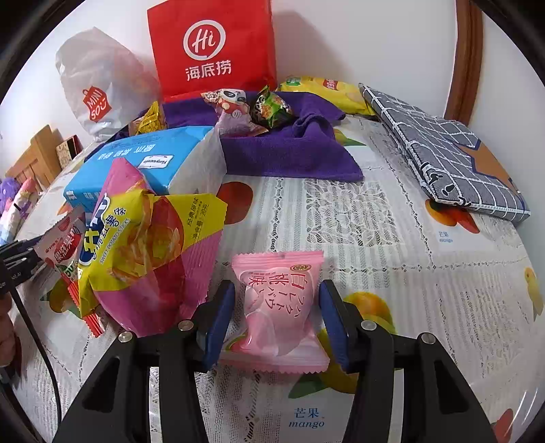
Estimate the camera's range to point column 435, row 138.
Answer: about 24.8 centimeters
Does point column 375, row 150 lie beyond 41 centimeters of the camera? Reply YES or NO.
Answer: NO
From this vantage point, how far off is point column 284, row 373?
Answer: about 9.0 centimeters
